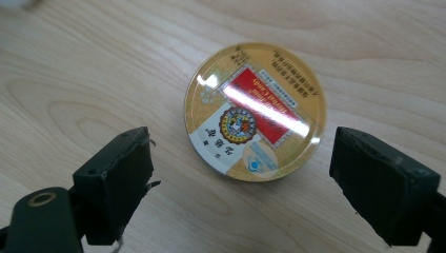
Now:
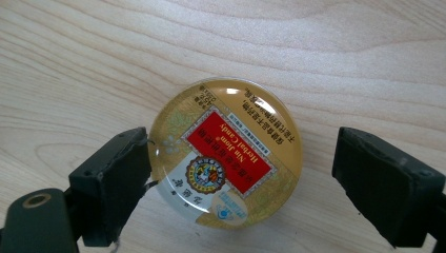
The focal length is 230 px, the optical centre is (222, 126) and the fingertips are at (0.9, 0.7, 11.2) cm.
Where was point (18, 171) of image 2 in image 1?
[24, 123]
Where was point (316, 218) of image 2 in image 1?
[310, 211]
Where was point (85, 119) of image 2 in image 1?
[105, 83]
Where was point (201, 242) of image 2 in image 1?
[188, 225]
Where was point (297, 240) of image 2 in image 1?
[289, 235]
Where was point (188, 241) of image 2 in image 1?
[176, 223]
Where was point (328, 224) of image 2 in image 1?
[322, 219]
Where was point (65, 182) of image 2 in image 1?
[67, 142]
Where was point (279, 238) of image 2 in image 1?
[272, 230]
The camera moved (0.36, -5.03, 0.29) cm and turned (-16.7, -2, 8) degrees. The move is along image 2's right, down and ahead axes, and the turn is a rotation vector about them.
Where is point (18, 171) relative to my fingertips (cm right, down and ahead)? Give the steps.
Match in image 1: (24, 123)
Lens distortion: small
With the camera's turn undone = (24, 123) rotated by (16.7, 2, -8) degrees = (29, 83)
Parallax in y = 83 - 171 = -88 px
Pixels from centre = 83 - 126 = -43 px
Depth = (focal length * move down - pixels from centre * move ahead) / parallax = (230 * (-5.03) - (-43) * 0.29) / (-88) = (-1156.9 - (-12.47)) / (-88) = -1144.43 / (-88) = 13.0 cm
Right of the camera: about -11.7 cm
Down from the camera: about 2.6 cm
From the fingertips = (right, down, depth) - fingertips = (-11.7, 2.6, 13.0) - (0.9, 0.7, 11.2) = (-12.6, 1.9, 1.8) cm
Between the fingers? no
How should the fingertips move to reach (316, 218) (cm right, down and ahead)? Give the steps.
Match in image 1: (310, 211)
Lens distortion: small
With the camera's turn undone = (310, 211) rotated by (16.7, 2, -8) degrees = (320, 128)
Parallax in y = 128 - 218 = -90 px
Pixels from centre = 128 - 126 = 2 px
Depth = (focal length * move down - pixels from centre * move ahead) / parallax = (230 * (-5.03) - 2 * 0.29) / (-90) = (-1156.9 - 0.58) / (-90) = -1157.48 / (-90) = 12.9 cm
Right of the camera = (x - centre x) * depth / focal length = (316 - 222) * 12.9 / 230 = 5.3 cm
Down from the camera = (y - centre y) * depth / focal length = (218 - 126) * 12.9 / 230 = 5.2 cm
From the fingertips = (right, down, depth) - fingertips = (5.3, 5.2, 12.9) - (0.9, 0.7, 11.2) = (4.4, 4.5, 1.7) cm
Between the fingers? no
